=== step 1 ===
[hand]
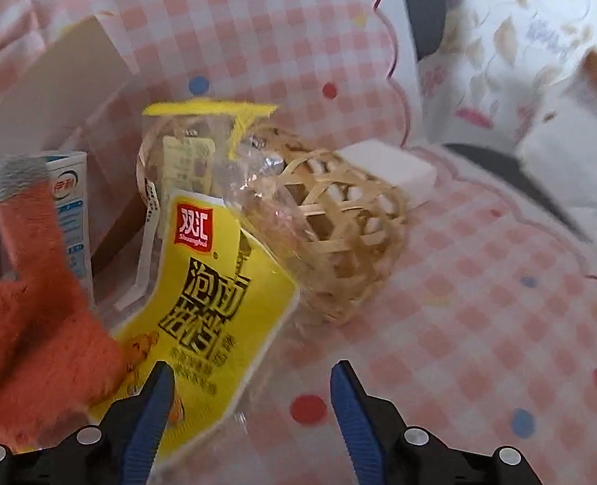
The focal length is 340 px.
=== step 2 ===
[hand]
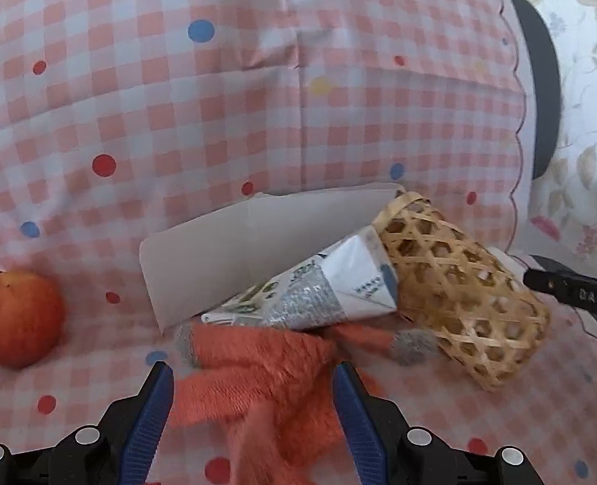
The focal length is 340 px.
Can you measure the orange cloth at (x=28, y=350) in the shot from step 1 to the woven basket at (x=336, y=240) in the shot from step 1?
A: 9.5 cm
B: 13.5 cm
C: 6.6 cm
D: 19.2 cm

B

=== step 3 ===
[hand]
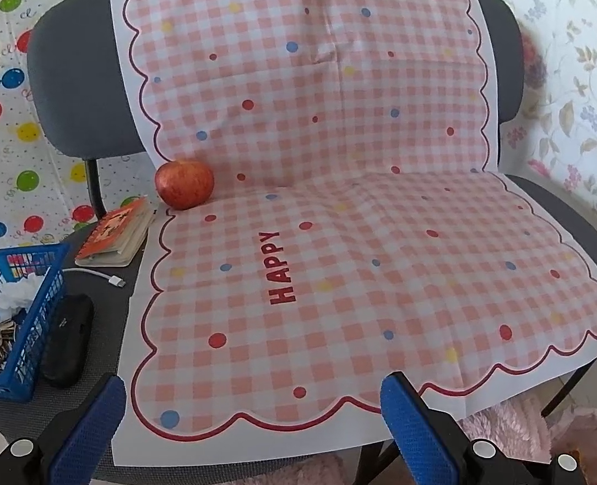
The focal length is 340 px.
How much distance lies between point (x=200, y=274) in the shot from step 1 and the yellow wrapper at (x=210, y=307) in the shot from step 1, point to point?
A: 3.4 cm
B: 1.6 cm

B

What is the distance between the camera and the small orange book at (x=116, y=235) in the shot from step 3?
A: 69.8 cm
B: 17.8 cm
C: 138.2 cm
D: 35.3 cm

D

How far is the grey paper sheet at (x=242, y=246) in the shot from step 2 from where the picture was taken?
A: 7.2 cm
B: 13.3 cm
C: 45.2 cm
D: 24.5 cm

D

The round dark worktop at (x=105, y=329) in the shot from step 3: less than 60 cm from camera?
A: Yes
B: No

A

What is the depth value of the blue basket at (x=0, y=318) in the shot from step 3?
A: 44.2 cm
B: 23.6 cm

B

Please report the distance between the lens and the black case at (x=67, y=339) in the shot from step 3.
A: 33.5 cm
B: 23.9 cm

B

